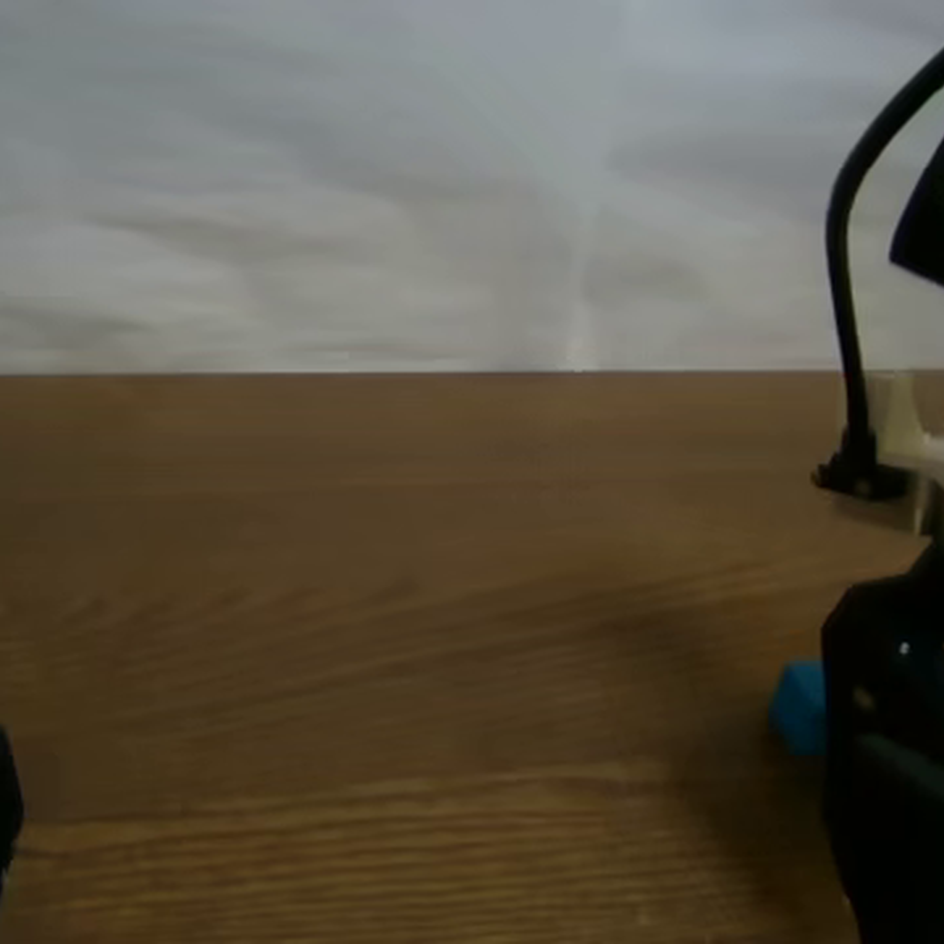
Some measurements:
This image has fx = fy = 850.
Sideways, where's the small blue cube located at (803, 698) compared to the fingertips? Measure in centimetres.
right: 14.2

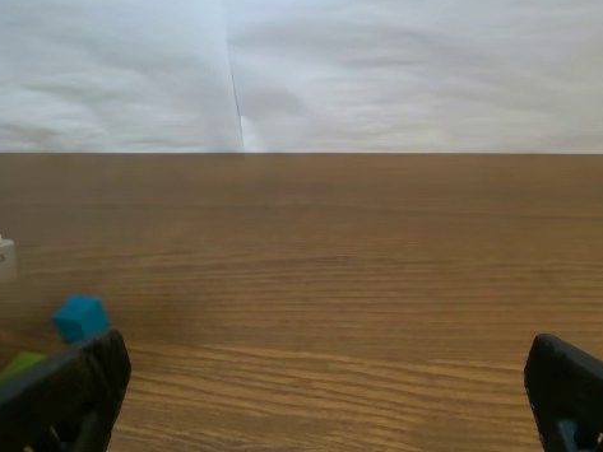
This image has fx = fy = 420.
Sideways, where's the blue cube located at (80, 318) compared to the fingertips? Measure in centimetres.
left: 19.8

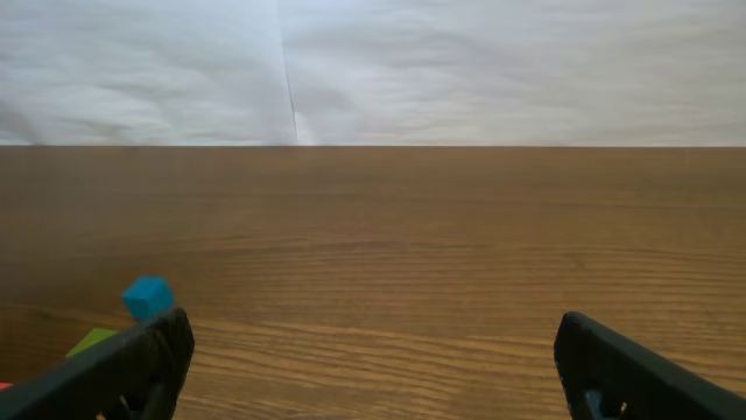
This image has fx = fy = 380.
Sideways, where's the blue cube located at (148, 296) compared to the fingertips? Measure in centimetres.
left: 19.9

